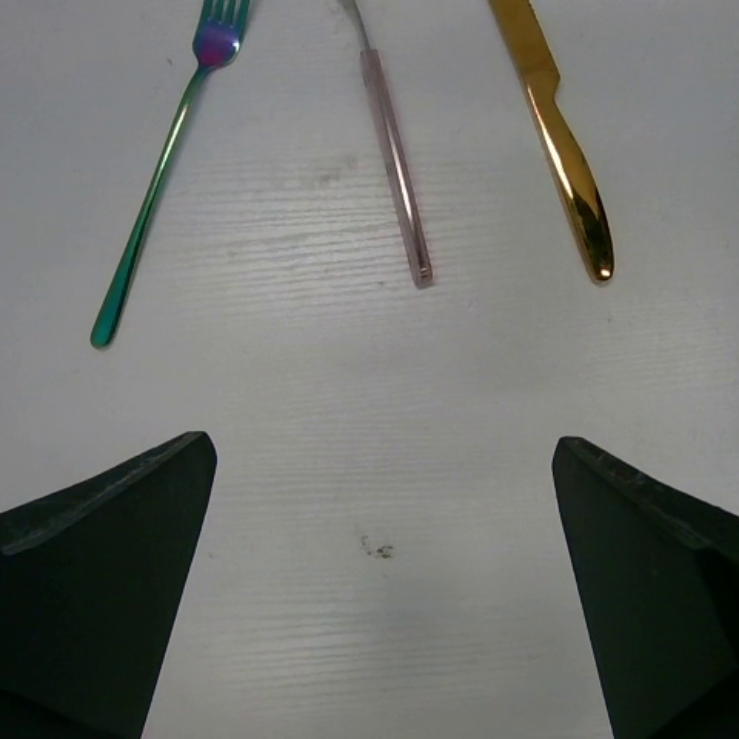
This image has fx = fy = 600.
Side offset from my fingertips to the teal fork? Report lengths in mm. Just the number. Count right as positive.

-88

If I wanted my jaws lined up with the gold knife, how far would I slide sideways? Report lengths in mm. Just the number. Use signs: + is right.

63

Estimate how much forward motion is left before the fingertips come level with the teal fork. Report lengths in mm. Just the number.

243

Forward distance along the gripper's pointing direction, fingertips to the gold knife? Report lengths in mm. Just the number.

239

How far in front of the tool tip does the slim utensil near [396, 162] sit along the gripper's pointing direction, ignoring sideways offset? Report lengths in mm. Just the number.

187

